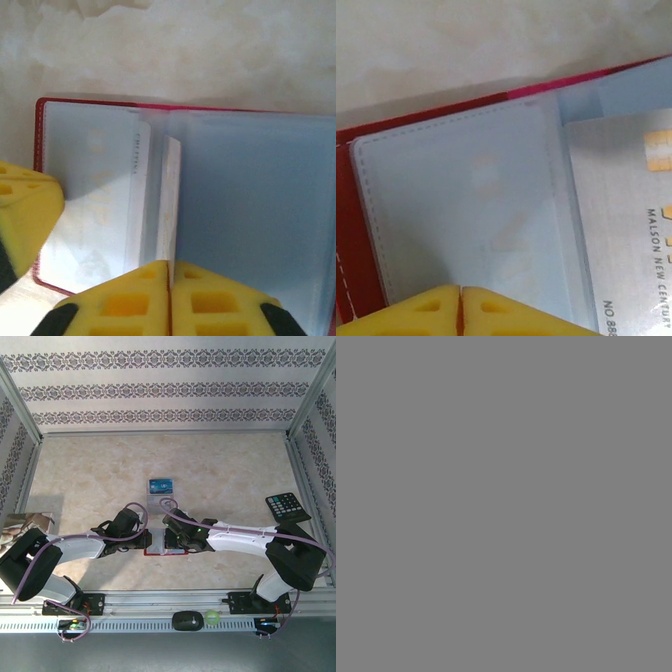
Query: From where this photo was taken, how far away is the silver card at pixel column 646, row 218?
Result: 10.8 centimetres
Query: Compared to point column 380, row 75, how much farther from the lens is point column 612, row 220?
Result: 2.2 centimetres
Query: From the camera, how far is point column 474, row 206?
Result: 10.3 centimetres
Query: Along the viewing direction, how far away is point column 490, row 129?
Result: 10.6 centimetres
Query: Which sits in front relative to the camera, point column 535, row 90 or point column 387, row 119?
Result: point column 387, row 119
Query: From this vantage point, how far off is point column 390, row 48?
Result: 9.4 centimetres
